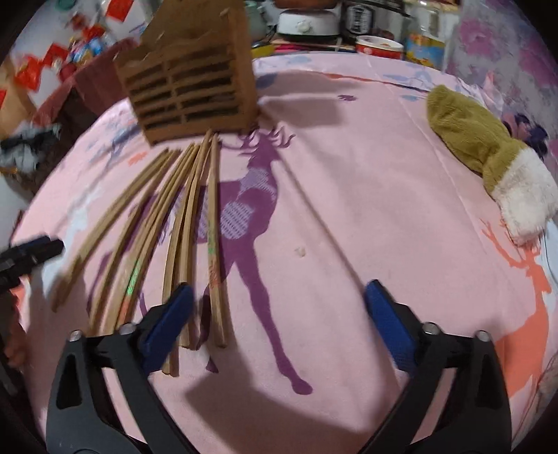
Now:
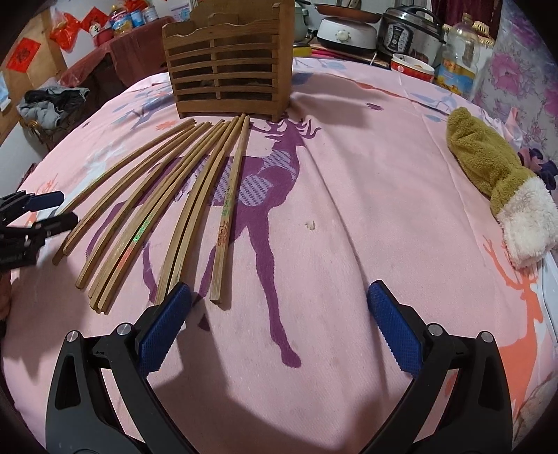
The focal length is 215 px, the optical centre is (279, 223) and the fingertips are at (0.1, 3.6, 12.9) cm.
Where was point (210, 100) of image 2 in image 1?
[176, 125]
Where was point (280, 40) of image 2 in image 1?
[235, 49]
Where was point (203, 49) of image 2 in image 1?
[158, 73]
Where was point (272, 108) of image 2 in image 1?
[240, 121]
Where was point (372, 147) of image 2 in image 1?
[351, 144]
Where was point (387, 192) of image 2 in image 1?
[372, 193]
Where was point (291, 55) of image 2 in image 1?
[250, 61]
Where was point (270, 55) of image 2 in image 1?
[227, 67]
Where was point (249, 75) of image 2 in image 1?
[210, 92]
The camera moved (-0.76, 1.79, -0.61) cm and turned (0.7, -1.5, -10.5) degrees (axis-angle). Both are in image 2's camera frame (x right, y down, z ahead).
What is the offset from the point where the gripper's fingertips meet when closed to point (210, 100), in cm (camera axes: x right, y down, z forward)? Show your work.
Same point in image 1: (176, 125)
Lens distortion: too large to triangulate
Estimated depth ~ 21.6 cm
Right of the camera ~ -8.2 cm
Down from the camera ~ -14.5 cm
From the fingertips = (right, down, depth) - fingertips = (-8.2, -14.5, 21.6) - (0.1, 3.6, 12.9) = (-8.3, -18.1, 8.7) cm
Between the fingers? no
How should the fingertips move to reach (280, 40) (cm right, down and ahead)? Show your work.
Same point in image 1: (235, 49)
Lens distortion: too large to triangulate
Estimated depth ~ 15.0 cm
Right of the camera ~ 0.1 cm
Down from the camera ~ -17.4 cm
From the fingertips = (right, down, depth) - fingertips = (0.1, -17.4, 15.0) - (0.1, 3.6, 12.9) = (0.0, -21.0, 2.1) cm
Between the fingers? no
